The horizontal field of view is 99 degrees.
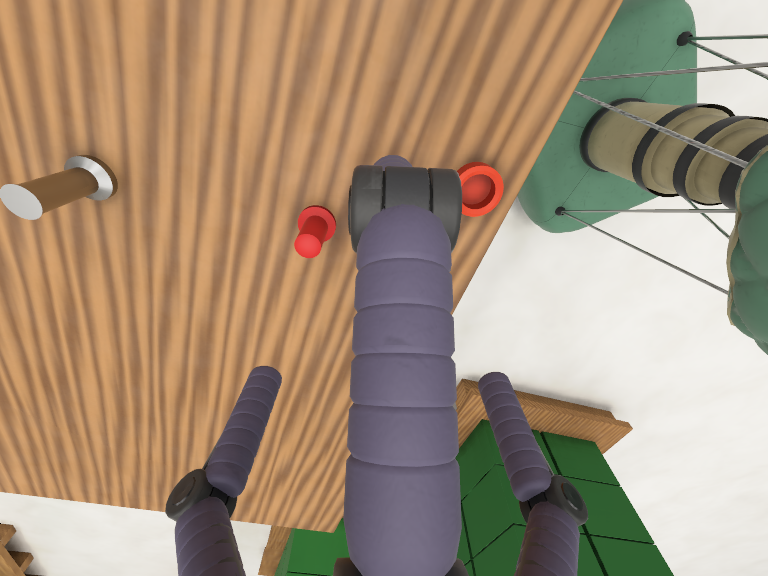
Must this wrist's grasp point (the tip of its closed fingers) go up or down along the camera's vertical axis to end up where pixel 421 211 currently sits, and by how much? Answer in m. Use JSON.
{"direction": "up", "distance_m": 0.026}

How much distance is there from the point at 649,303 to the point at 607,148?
0.968 meters

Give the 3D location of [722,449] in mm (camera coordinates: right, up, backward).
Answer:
(2090, -997, -2013)

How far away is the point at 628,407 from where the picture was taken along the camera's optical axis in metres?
1.781

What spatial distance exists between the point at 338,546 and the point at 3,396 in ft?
6.839

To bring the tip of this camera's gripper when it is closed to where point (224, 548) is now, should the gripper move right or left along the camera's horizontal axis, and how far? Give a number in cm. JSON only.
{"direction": "left", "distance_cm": 4.1}

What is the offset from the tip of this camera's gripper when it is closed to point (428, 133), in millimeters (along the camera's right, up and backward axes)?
(44, 166, -189)

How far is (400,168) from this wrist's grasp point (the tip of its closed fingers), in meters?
0.088

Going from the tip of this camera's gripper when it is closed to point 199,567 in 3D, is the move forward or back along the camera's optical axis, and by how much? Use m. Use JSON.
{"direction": "back", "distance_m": 0.052}

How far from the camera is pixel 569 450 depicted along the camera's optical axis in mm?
1604

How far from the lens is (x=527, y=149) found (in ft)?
1.076

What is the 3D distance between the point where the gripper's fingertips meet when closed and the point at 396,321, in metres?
0.092

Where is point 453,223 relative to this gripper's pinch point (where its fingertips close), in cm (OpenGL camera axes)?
(1.0, 2.4, 8.4)

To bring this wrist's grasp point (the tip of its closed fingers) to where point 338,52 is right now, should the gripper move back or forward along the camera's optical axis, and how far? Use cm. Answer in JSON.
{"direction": "forward", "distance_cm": 15.3}

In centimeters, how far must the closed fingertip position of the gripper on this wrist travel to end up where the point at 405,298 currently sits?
9.1

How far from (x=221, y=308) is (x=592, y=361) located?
5.643 feet

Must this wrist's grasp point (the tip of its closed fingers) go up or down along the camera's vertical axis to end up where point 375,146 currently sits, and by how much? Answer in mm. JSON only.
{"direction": "up", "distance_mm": 156}

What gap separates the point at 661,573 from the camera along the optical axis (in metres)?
1.240

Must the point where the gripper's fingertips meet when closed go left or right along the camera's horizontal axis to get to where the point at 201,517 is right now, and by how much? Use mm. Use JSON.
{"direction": "left", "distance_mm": 51}

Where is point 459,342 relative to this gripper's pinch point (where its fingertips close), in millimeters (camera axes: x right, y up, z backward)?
(350, -237, -1380)
